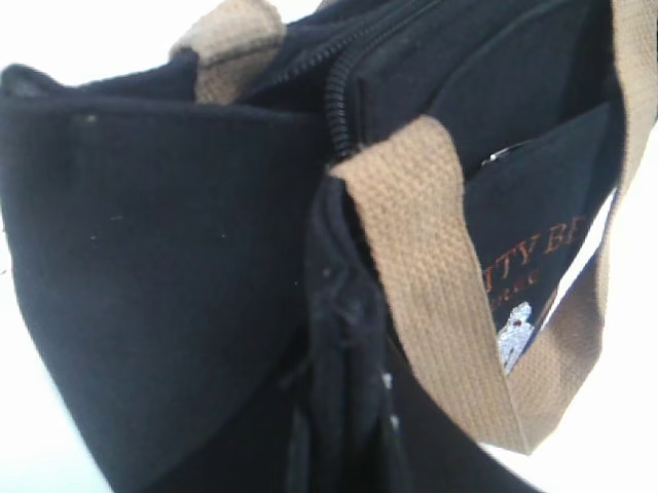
From where the picture was taken, the surface at <192, 461> is about 2.7 in away.
The surface at <461, 462> is at a depth of 2.7 in.
A straight line from the surface at <463, 454> to the surface at <276, 467> would be 1.0 in long.
The surface at <276, 467> has a depth from the camera of 2.6 in.
The distance between the lens and the surface at <463, 454> is 2.8 in.
Relative to the camera, the surface at <412, 433> sits at a depth of 3.0 in.
